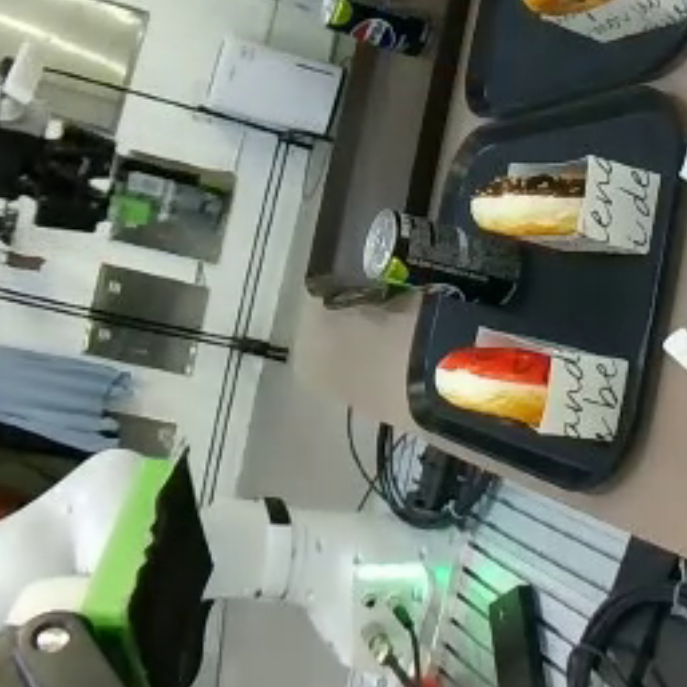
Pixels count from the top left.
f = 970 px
I'm curious how wide the black can at [410, 249] is. Use mm. Roughly is fine.
Answer: Looks like 51 millimeters.
how long is the black can at [410, 249] actually, not in the image
Use mm. Roughly is fine.
Answer: It's about 119 millimeters long.
Depth to the black can at [410, 249], please. Use mm. Roughly is fine.
Answer: 686 millimeters, roughly.
